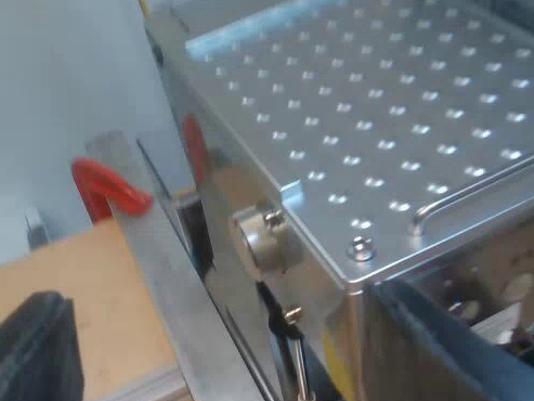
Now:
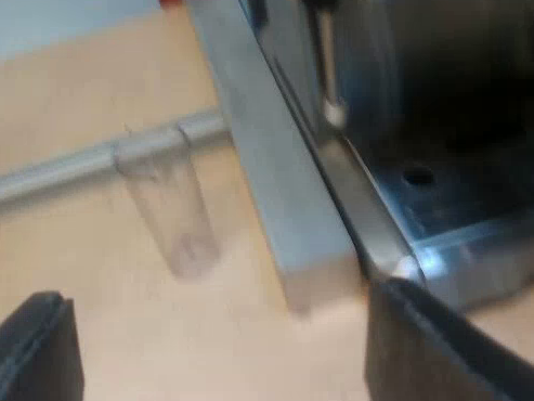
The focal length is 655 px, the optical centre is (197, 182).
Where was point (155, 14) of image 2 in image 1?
[88, 233]
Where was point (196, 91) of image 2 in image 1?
[146, 331]
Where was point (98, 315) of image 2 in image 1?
out of view
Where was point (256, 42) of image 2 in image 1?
[204, 289]
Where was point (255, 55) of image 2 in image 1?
[206, 306]
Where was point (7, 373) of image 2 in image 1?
on the gripper
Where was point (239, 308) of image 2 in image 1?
out of view
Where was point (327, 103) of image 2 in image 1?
[300, 400]
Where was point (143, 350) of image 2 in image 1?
out of view
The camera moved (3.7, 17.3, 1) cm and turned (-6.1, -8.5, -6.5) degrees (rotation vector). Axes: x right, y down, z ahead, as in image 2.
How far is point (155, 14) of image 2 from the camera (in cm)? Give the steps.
In image 1: (88, 233)
Lens distortion: small
Corrected for the turn = (88, 233) rotated by (6.1, 8.5, 6.5) degrees = (185, 156)
Parallax in y = 156 - 14 = 142 px
Pixels from centre = 156 - 182 = -26 px
Depth = (focal length · move down - pixels from centre · move ahead) / parallax = (655 · 17.3 - (-26) · 1) / 142 = (11331.5 - (-26)) / 142 = 11357.5 / 142 = 80.0 cm
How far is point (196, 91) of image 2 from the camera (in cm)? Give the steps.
In image 1: (146, 331)
Lens distortion: small
Corrected for the turn = (146, 331) rotated by (6.1, 8.5, 6.5) degrees = (231, 258)
Parallax in y = 258 - 91 = 167 px
Pixels from centre = 258 - 182 = 76 px
Depth = (focal length · move down - pixels from centre · move ahead) / parallax = (655 · 17.3 - 76 · 1) / 167 = (11331.5 - 76) / 167 = 11255.5 / 167 = 67.4 cm
